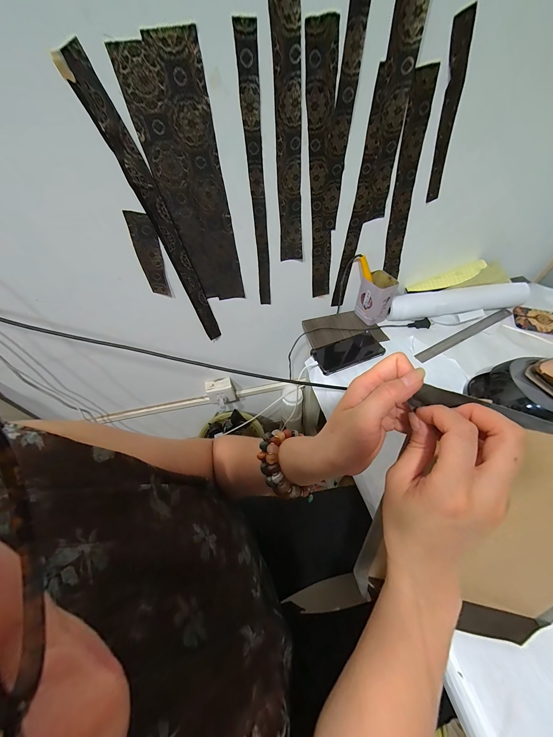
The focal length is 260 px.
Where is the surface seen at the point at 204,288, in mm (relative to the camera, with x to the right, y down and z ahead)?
(-169, -188, 608)

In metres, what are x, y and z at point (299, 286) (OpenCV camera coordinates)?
(0.058, -0.210, 0.659)

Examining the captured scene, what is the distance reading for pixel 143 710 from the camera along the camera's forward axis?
0.14 metres

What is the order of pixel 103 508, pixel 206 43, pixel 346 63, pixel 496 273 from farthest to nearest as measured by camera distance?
pixel 496 273, pixel 346 63, pixel 206 43, pixel 103 508

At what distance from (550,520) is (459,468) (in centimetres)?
19.3

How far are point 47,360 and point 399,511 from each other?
33.85 inches

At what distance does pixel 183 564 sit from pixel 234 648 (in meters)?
0.07

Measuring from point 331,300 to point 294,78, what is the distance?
1.403ft

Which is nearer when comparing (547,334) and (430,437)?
(430,437)

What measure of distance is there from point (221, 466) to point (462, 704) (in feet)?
1.31

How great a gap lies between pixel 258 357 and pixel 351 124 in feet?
1.84

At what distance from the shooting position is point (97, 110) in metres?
0.36

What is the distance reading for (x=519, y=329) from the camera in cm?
64.9

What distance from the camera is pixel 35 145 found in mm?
469

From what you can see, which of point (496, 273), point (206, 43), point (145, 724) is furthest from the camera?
point (496, 273)

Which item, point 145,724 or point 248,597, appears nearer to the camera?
point 145,724

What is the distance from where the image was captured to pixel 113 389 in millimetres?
815

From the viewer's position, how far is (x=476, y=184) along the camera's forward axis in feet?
1.79

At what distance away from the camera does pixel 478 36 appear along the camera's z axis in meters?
0.38

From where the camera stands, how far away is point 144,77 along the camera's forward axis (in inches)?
13.12

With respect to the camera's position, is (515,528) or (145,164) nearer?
(515,528)

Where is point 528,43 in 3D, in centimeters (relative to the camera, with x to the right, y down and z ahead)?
(38.3, -49.4, 39.1)

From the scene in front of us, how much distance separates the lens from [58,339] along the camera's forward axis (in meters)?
0.64
